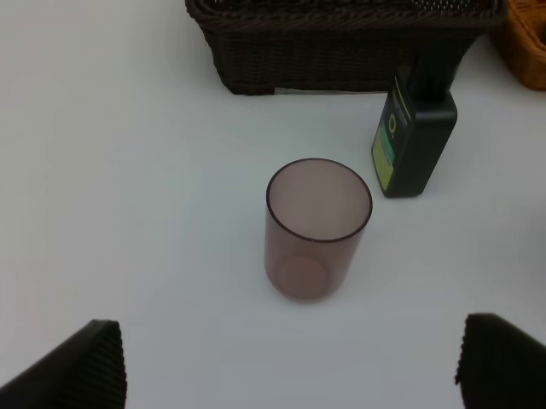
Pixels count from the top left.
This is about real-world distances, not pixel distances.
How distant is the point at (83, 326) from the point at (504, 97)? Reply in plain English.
The segment joining the point at (504, 97) and the point at (83, 326) has a length of 19.4 inches.
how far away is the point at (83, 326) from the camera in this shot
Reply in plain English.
The picture puts the point at (83, 326) at a depth of 14.9 inches.
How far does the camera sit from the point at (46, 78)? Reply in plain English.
From the viewpoint of this photo, the point at (46, 78) is 21.8 inches away.
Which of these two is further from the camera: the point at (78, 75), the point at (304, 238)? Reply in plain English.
Of the point at (78, 75) and the point at (304, 238), the one with the larger depth is the point at (78, 75).
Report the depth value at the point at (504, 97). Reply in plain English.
The camera is separated from the point at (504, 97) by 23.1 inches.
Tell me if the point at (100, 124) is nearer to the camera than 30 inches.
yes
